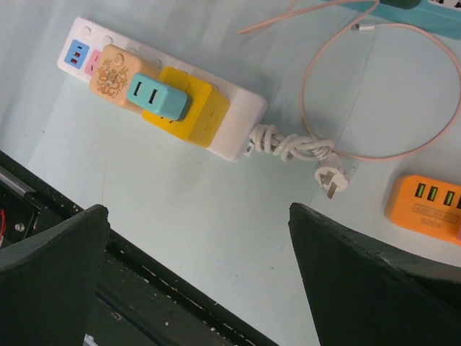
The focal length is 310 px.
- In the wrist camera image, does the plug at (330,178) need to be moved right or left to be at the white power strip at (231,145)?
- Left
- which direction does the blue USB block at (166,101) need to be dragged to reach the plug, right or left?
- Right
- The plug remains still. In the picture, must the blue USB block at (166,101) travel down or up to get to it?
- Down
